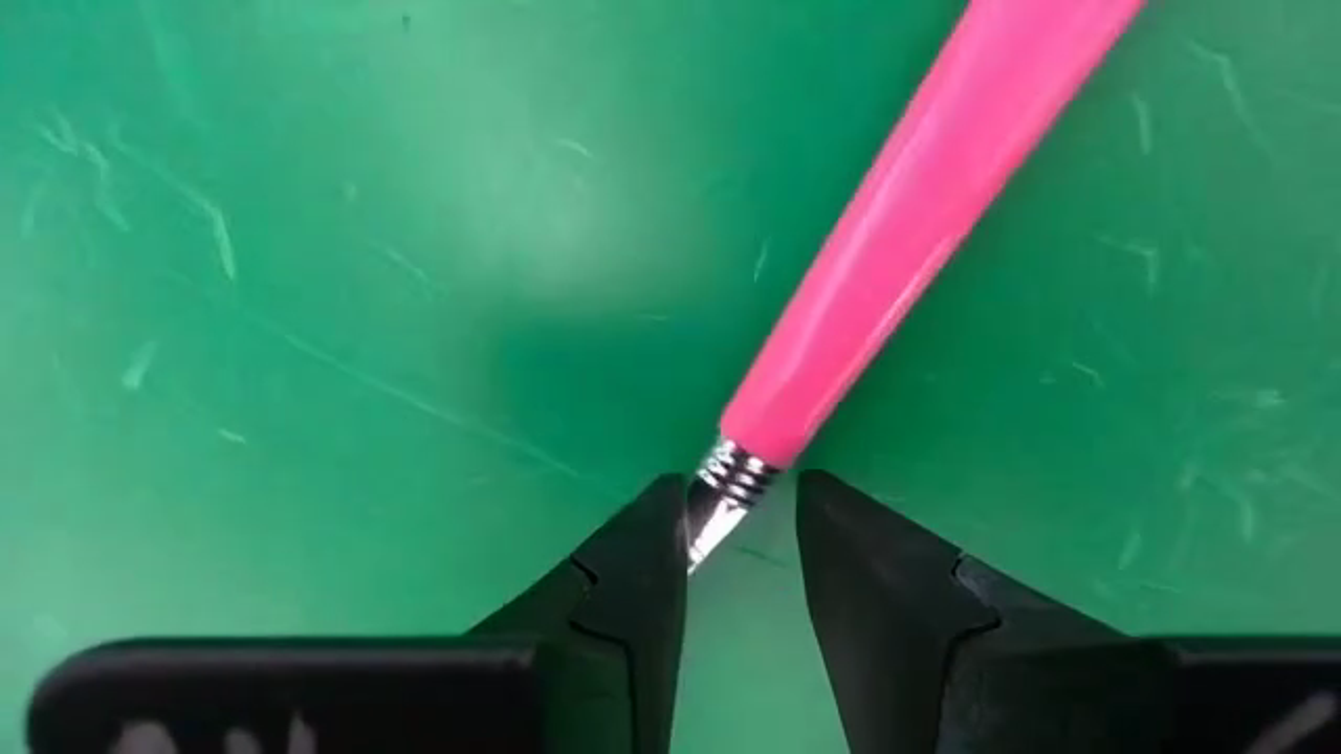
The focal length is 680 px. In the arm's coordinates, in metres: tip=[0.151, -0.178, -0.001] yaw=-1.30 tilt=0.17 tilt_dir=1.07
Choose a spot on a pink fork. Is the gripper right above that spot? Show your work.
Pink fork: at (899, 231)
Going straight down, the gripper lands at: (740, 501)
Error right in the image ≈ 0.021 m
Error up in the image ≈ 0.043 m
Image right, in the arm's axes = (cos(yaw), sin(yaw)) = (cos(-1.30), sin(-1.30)) = (0.267, -0.964)
Image up, in the arm's axes = (-sin(yaw), cos(yaw)) = (0.964, 0.267)
Move = error right × image right + error up × image up = 0.021 × (0.267, -0.964) + 0.043 × (0.964, 0.267) = (0.047, -0.009) m
Goal = tip + move = (0.151, -0.178) + (0.047, -0.009) = (0.198, -0.187) m
Length of the move = √(0.047² + (-0.009)²) = 0.048 m
Lined up (within 0.02 m)? 0.048 ≥ 0.02, so no
